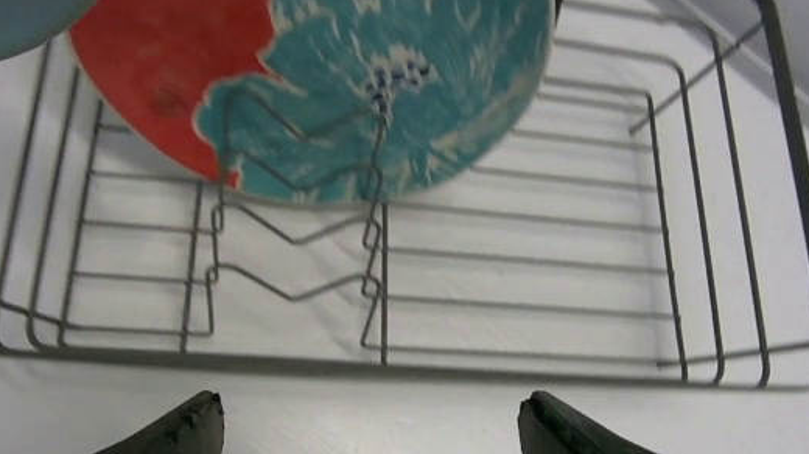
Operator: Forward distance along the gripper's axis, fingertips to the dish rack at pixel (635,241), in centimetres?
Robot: About 22.7 centimetres.
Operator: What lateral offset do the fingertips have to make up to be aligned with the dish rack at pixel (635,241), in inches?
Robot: 7.0 inches right.
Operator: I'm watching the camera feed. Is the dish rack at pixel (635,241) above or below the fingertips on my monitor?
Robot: Above.
